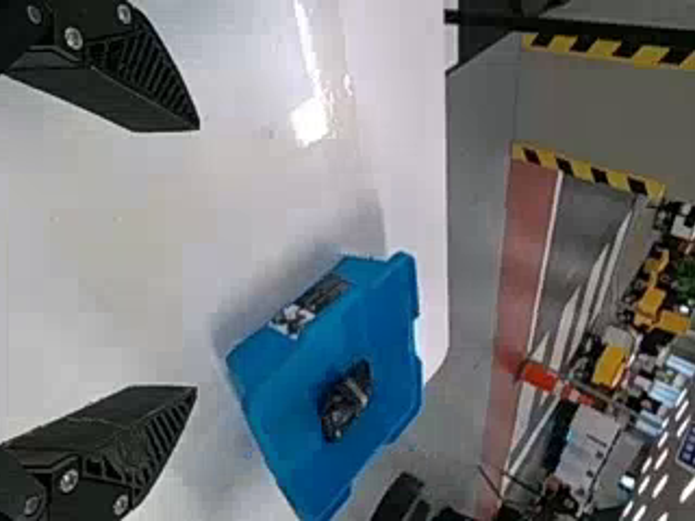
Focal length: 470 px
Query: Tell me how far into the scene point (337, 265) sits, measured from the camera. I need it in m.
Result: 0.53 m.
Query: Pick the farther one: point (630, 283) or point (474, 491).
Result: Point (630, 283).
Query: Find the real distance, not the image one, between point (557, 81) and point (337, 265). I need it in m.
Result: 2.21 m.
